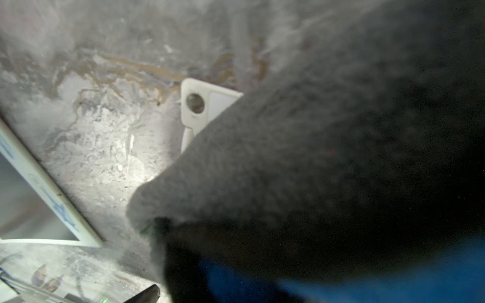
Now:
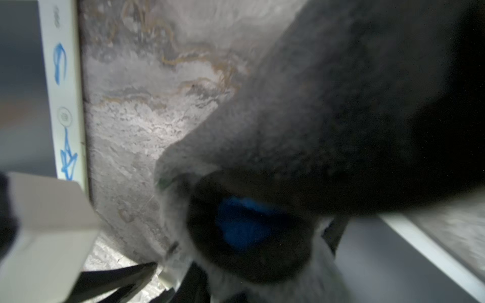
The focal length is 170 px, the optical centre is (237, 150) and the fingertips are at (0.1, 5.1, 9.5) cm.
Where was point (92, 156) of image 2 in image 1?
[73, 200]
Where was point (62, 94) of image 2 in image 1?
[21, 164]
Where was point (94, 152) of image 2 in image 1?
[73, 197]
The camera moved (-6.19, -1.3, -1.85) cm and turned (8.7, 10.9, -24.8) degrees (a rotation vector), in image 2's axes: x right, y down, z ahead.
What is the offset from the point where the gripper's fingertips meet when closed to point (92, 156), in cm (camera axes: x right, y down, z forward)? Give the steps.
In image 1: (73, 200)
Lens distortion: small
Corrected for the turn = (73, 200) rotated by (-8.7, -10.9, 24.8) degrees = (-26, 140)
Parallax in x = -26 - 92 = -118 px
Pixels from centre = -26 - 237 = -263 px
Depth = (focal length * move right - pixels from centre * move ahead) / parallax = (170 * (-6.19) - (-263) * (-1.85)) / (-118) = (-1052.3 - 486.55) / (-118) = -1538.85 / (-118) = 13.0 cm
Right of the camera = (x - centre x) * depth / focal length = (92 - 237) * 13.0 / 170 = -11.1 cm
Down from the camera = (y - centre y) * depth / focal length = (156 - 150) * 13.0 / 170 = 0.5 cm
Offset = (right, down, depth) - fingertips = (-11.1, 0.5, 13.0) - (0.1, 5.1, 9.5) = (-11.2, -4.6, 3.5) cm
Would closing now pinch that exact spot? no
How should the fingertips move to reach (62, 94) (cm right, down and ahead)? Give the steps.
In image 1: (21, 164)
Lens distortion: small
Corrected for the turn = (21, 164) rotated by (-8.7, -10.9, 24.8) degrees = (-70, 69)
Parallax in x = -70 - 62 = -132 px
Pixels from centre = -70 - 237 = -307 px
Depth = (focal length * move right - pixels from centre * move ahead) / parallax = (170 * (-6.19) - (-307) * (-1.85)) / (-132) = (-1052.3 - 567.95) / (-132) = -1620.25 / (-132) = 12.3 cm
Right of the camera ~ -12.7 cm
Down from the camera ~ -3.8 cm
Offset = (right, down, depth) - fingertips = (-12.7, -3.8, 12.3) - (0.1, 5.1, 9.5) = (-12.8, -8.9, 2.8) cm
Would closing now pinch that exact spot? no
